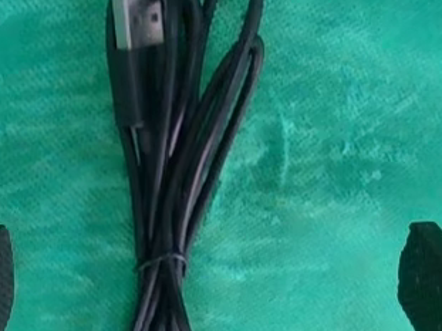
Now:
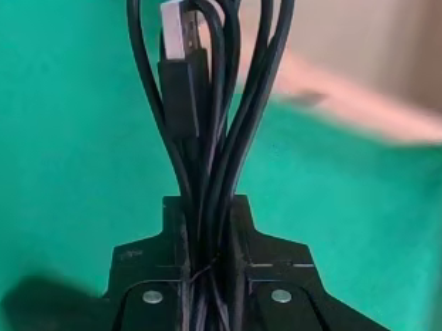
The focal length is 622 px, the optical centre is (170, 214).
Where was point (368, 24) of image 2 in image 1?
out of view
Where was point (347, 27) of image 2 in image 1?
out of view
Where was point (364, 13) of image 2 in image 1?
out of view
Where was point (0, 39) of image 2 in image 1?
out of view
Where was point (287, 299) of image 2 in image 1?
on the gripper
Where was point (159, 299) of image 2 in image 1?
on the gripper
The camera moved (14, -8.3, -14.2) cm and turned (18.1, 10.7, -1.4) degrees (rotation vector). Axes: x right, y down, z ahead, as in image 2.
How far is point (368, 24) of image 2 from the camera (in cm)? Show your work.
Same point in image 1: out of view, so can't triangulate
Depth ~ 39.8 cm
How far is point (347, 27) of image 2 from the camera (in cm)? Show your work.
Same point in image 1: out of view, so can't triangulate
Depth ~ 39.4 cm
